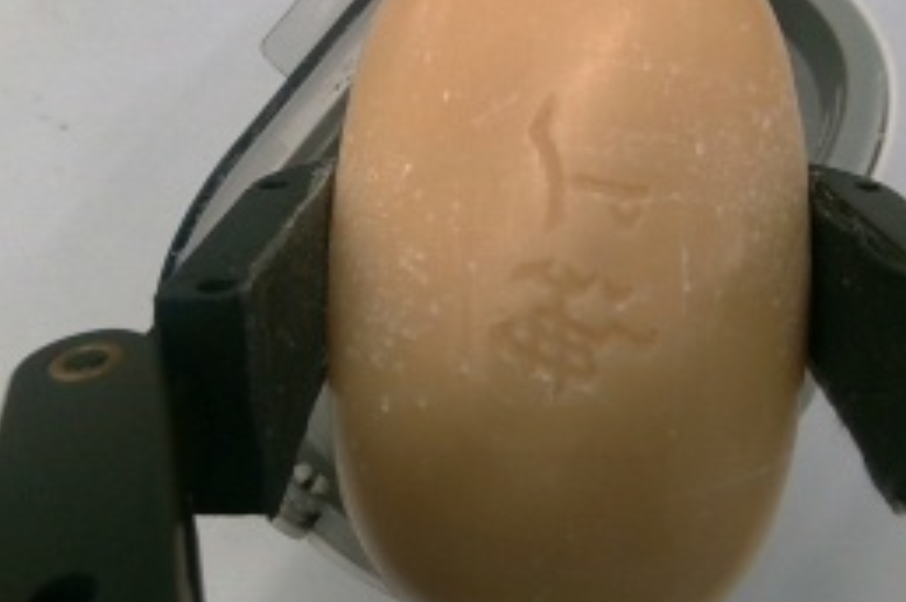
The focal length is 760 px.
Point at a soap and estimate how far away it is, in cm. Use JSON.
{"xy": [568, 232], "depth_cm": 7.6}
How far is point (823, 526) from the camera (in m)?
0.167
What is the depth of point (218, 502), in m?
0.075
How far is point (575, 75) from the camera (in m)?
0.078
